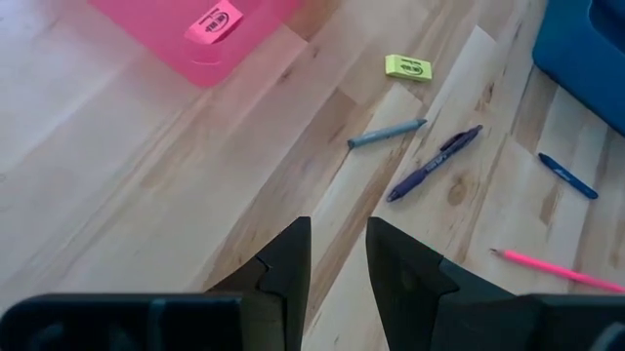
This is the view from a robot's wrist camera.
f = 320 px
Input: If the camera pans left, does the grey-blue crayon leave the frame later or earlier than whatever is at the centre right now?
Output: earlier
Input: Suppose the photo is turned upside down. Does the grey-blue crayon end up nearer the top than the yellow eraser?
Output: yes
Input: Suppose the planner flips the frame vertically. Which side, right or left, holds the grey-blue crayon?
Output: right
